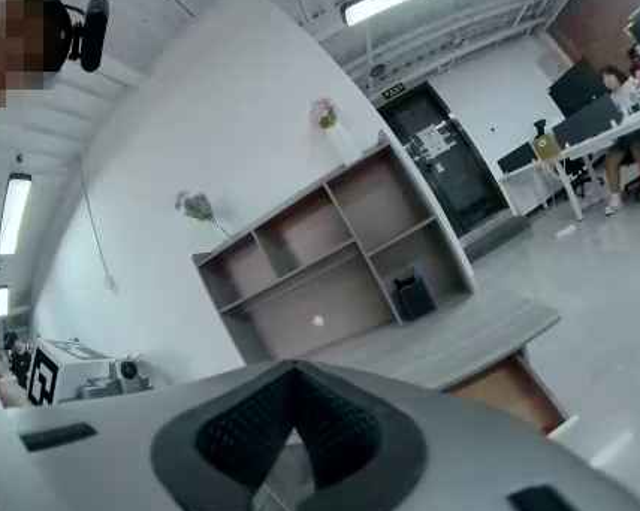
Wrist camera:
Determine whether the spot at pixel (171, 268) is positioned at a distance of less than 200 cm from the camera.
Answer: Yes
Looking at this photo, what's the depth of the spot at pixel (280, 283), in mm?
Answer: Approximately 778 mm
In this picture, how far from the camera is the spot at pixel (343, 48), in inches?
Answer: Approximately 63.4 in
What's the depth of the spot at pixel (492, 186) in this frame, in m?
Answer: Approximately 2.540 m
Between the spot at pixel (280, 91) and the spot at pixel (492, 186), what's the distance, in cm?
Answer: Approximately 296.8 cm
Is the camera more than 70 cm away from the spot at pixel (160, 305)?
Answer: Yes
